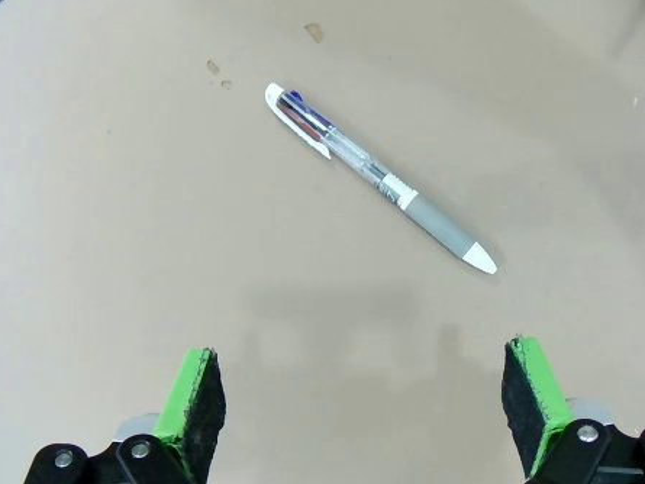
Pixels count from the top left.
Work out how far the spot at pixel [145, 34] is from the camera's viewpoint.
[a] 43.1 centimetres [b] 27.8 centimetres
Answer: [b]
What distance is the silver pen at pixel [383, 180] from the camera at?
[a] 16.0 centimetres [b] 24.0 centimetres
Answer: [b]
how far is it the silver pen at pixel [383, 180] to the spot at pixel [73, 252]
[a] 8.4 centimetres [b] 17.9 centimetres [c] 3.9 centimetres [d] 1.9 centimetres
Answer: [b]
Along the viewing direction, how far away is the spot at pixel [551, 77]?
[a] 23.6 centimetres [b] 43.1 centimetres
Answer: [a]
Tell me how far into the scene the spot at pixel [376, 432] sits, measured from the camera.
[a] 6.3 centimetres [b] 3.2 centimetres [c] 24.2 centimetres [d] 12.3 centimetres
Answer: [c]
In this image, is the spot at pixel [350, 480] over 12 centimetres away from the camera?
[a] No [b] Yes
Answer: [b]
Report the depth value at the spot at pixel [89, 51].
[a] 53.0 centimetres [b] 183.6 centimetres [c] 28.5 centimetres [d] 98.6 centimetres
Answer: [c]
